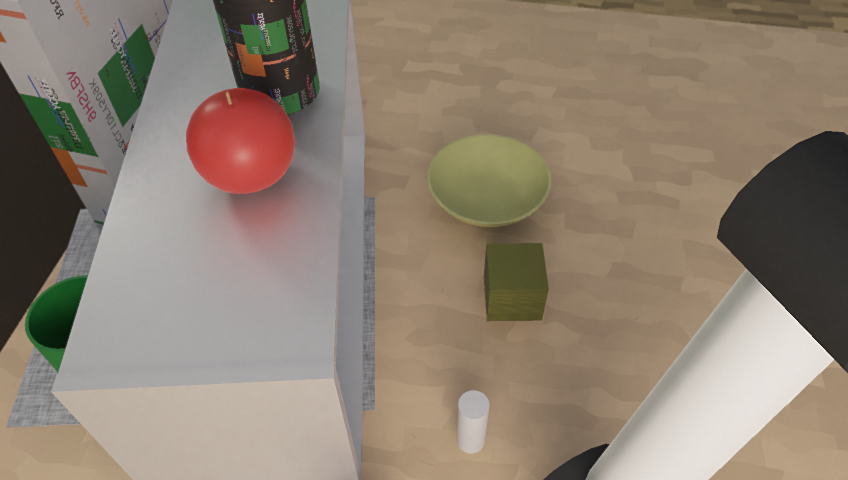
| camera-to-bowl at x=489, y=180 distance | 0.86m |
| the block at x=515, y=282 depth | 0.70m |
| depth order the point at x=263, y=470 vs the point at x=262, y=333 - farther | The point at x=263, y=470 |
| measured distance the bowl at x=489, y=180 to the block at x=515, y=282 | 0.20m |
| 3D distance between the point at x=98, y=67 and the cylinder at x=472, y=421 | 0.49m |
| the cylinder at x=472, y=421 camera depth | 0.60m |
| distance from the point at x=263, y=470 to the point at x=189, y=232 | 0.20m |
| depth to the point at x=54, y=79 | 0.65m |
